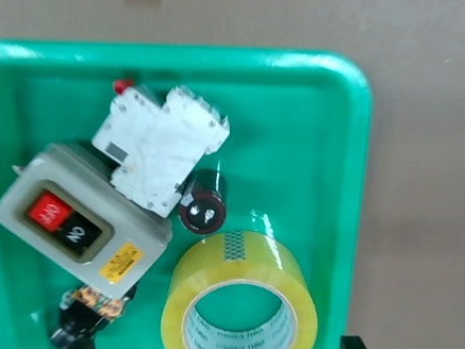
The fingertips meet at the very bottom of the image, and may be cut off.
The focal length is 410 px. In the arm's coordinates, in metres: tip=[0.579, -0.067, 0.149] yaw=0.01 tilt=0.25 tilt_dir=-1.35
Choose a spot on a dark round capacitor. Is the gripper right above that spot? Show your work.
Dark round capacitor: pixel (203, 201)
Where the gripper would land: (220, 233)
Gap right in the picture ≈ -0.011 m
Gap up in the picture ≈ 0.022 m
Picture right, in the arm's axes = (cos(yaw), sin(yaw)) = (cos(0.01), sin(0.01)) = (1.000, 0.010)
Picture up, in the arm's axes = (-sin(yaw), cos(yaw)) = (-0.010, 1.000)
Move = gap right · picture right + gap up · picture up = -0.011 · (1.000, 0.010) + 0.022 · (-0.010, 1.000) = (-0.011, 0.022) m
New position = tip + move = (0.579, -0.067) + (-0.011, 0.022) = (0.568, -0.045) m
Distance to move = √((-0.011)² + 0.022²) = 0.025 m
Lined up (within 0.02 m)? 0.025 ≥ 0.02, so no
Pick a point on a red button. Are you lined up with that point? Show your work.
Red button: pixel (49, 212)
Where the gripper would land: (220, 233)
Gap right in the picture ≈ -0.104 m
Gap up in the picture ≈ 0.020 m
Picture right, in the arm's axes = (cos(yaw), sin(yaw)) = (cos(0.01), sin(0.01)) = (1.000, 0.010)
Picture up, in the arm's axes = (-sin(yaw), cos(yaw)) = (-0.010, 1.000)
Move = gap right · picture right + gap up · picture up = -0.104 · (1.000, 0.010) + 0.020 · (-0.010, 1.000) = (-0.104, 0.019) m
New position = tip + move = (0.579, -0.067) + (-0.104, 0.019) = (0.475, -0.048) m
Distance to move = √((-0.104)² + 0.019²) = 0.106 m
Lined up (within 0.02 m)? 0.106 ≥ 0.02, so no
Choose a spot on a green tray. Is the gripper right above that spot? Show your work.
Green tray: pixel (291, 161)
Where the gripper would land: (220, 233)
Gap right in the picture ≈ 0.051 m
Gap up in the picture ≈ 0.032 m
Picture right, in the arm's axes = (cos(yaw), sin(yaw)) = (cos(0.01), sin(0.01)) = (1.000, 0.010)
Picture up, in the arm's axes = (-sin(yaw), cos(yaw)) = (-0.010, 1.000)
Move = gap right · picture right + gap up · picture up = 0.051 · (1.000, 0.010) + 0.032 · (-0.010, 1.000) = (0.051, 0.033) m
New position = tip + move = (0.579, -0.067) + (0.051, 0.033) = (0.630, -0.034) m
Distance to move = √(0.051² + 0.033²) = 0.061 m
Lined up (within 0.02 m)? 0.061 ≥ 0.02, so no
